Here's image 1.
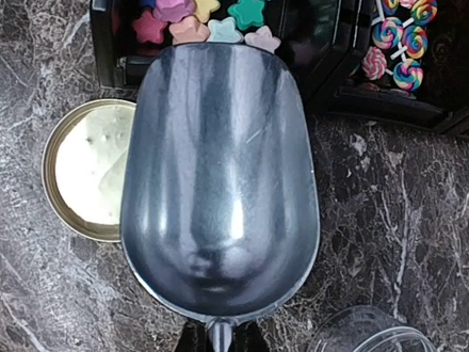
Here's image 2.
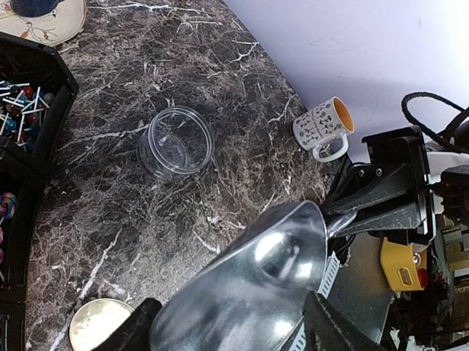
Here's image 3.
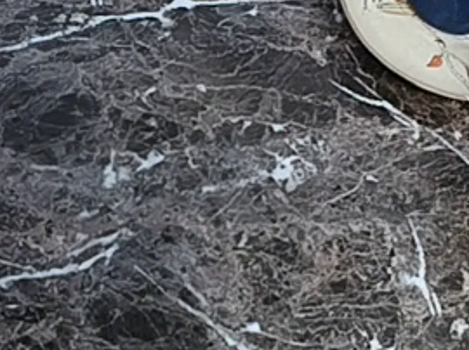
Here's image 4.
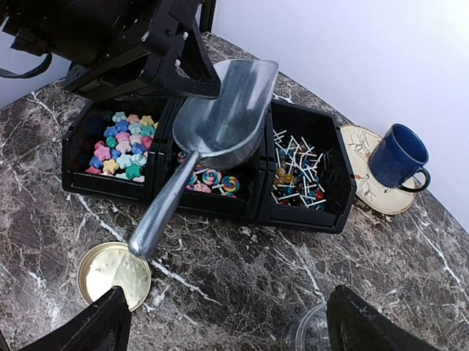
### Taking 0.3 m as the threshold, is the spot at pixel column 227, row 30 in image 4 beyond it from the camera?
yes

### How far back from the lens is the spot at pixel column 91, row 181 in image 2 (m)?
about 0.262 m

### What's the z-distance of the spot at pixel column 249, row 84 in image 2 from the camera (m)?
about 0.514 m

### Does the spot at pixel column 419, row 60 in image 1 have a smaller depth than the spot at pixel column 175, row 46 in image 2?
yes

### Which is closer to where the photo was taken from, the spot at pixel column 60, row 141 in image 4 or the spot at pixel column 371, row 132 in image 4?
the spot at pixel column 60, row 141 in image 4

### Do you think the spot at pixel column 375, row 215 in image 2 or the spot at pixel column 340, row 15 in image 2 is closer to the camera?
the spot at pixel column 375, row 215 in image 2

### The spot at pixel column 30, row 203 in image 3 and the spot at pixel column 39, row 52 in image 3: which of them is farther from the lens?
the spot at pixel column 39, row 52 in image 3

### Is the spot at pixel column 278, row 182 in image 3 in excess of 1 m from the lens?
no

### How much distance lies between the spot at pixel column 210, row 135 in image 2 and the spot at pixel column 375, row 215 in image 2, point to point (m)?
about 0.220 m

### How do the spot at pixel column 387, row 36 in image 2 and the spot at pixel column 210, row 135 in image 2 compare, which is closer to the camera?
the spot at pixel column 210, row 135 in image 2

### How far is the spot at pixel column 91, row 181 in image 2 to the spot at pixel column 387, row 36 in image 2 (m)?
about 0.701 m

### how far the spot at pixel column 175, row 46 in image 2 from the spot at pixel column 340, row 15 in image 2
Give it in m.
about 0.442 m

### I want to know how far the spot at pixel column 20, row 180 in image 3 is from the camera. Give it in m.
about 0.351 m

